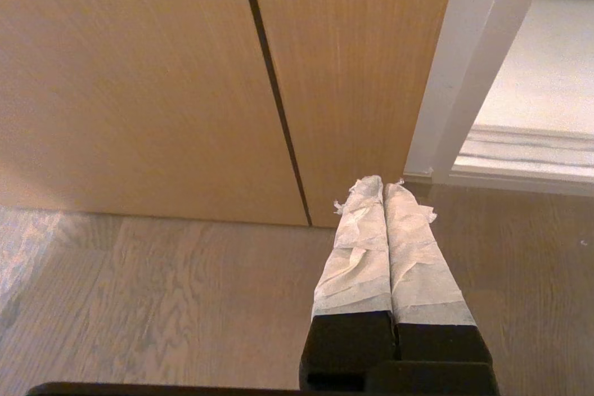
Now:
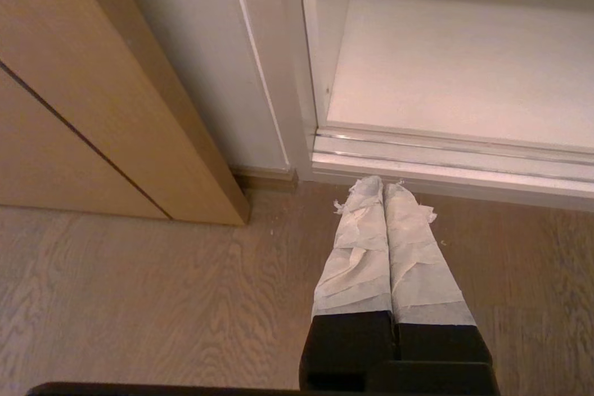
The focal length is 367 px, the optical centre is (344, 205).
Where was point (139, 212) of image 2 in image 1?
[281, 220]
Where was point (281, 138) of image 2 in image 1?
[439, 142]
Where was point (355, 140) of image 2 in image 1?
[496, 143]
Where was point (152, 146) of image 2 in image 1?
[362, 155]
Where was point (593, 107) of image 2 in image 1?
out of view
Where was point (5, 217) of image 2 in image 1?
[136, 228]
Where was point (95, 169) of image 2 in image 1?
[274, 179]
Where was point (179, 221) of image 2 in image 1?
[316, 228]
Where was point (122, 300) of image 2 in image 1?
[273, 310]
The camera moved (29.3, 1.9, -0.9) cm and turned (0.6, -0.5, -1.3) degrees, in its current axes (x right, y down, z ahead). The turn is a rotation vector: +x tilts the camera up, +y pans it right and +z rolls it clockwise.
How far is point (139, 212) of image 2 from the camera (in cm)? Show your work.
Same point in image 1: (281, 220)
Lens distortion: small
With the camera's turn undone = (281, 220) rotated by (-0.6, 0.5, 1.3) degrees = (284, 222)
Disparity in x = 284 - 139 = 145 px
Pixels from centre = 284 - 344 = -60 px
Depth = (focal length · move right - pixels from centre · move ahead) / disparity = (367 · 29.3 - (-60) · (-0.9)) / 145 = (10753.1 - 54) / 145 = 10699.1 / 145 = 73.8 cm
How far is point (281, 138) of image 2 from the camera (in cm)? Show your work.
Same point in image 1: (439, 142)
Lens distortion: small
With the camera's turn undone = (439, 142) rotated by (-0.6, 0.5, 1.3) degrees = (444, 148)
Disparity in x = 444 - 281 = 163 px
Pixels from centre = 444 - 344 = 100 px
Depth = (focal length · move right - pixels from centre · move ahead) / disparity = (367 · 29.3 - 100 · (-0.9)) / 163 = (10753.1 - (-90)) / 163 = 10843.1 / 163 = 66.5 cm
